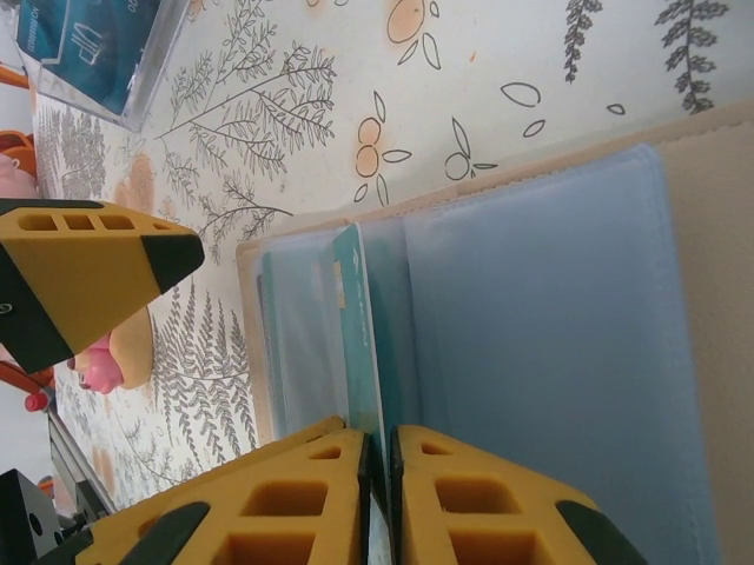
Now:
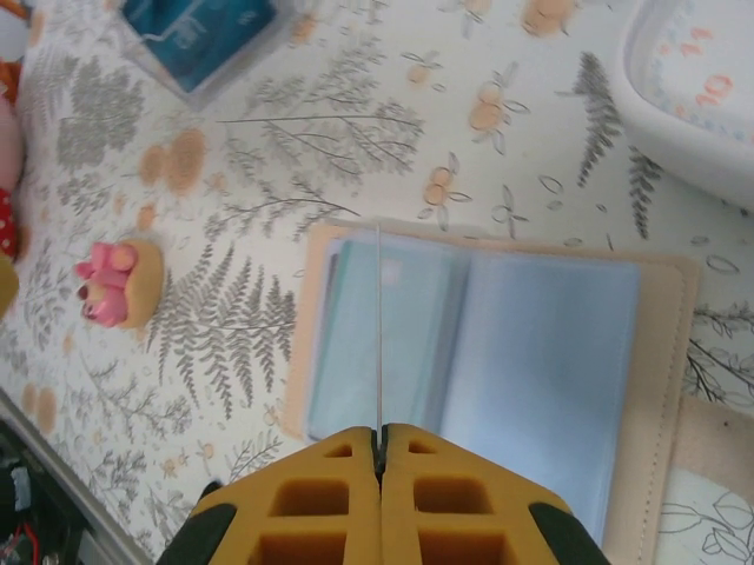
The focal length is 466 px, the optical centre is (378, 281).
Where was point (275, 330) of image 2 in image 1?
[245, 378]
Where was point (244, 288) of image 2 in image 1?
[211, 330]
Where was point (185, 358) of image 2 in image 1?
[183, 416]
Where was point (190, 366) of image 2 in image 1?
[188, 425]
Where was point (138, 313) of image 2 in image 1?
[132, 372]
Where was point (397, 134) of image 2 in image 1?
[310, 89]
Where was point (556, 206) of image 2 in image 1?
[537, 130]
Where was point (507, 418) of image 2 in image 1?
hidden
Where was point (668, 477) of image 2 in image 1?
out of view
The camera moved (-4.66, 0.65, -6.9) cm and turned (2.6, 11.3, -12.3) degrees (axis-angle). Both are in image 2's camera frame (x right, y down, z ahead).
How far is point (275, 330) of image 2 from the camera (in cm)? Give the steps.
Same point in image 1: (245, 378)
Lens distortion: small
With the camera's turn undone = (245, 378) rotated by (-2.6, -11.3, 12.3) degrees = (114, 365)
Disparity in x = 114 − 275 = -161 px
Pixels from centre = 114 − 378 = -264 px
Depth = (focal length × move right − pixels from centre × move ahead) ÷ disparity = (466 × (-4.66) − (-264) × (-6.9)) ÷ (-161) = (-2171.56 − 1821.6) ÷ (-161) = -3993.16 ÷ (-161) = 24.8 cm
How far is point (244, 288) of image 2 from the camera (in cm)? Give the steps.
Same point in image 1: (211, 330)
Lens distortion: small
With the camera's turn undone = (211, 330) rotated by (-2.6, -11.3, 12.3) degrees = (87, 306)
Disparity in x = 87 − 244 = -157 px
Pixels from centre = 87 − 378 = -291 px
Depth = (focal length × move right − pixels from centre × move ahead) ÷ disparity = (466 × (-4.66) − (-291) × (-6.9)) ÷ (-157) = (-2171.56 − 2007.9) ÷ (-157) = -4179.46 ÷ (-157) = 26.6 cm
